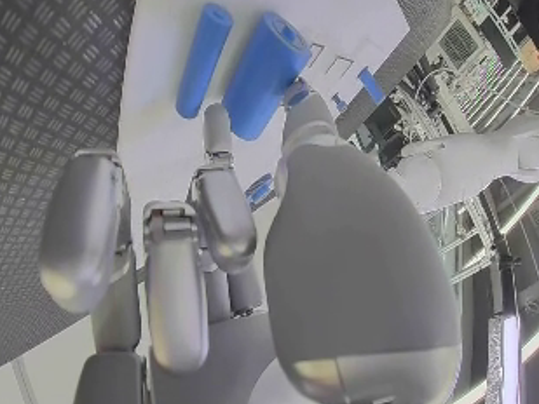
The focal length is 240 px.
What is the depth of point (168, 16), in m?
0.10
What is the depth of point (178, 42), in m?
0.11
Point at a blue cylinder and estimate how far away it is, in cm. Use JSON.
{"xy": [215, 23], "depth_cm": 10.2}
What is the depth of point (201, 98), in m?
0.13
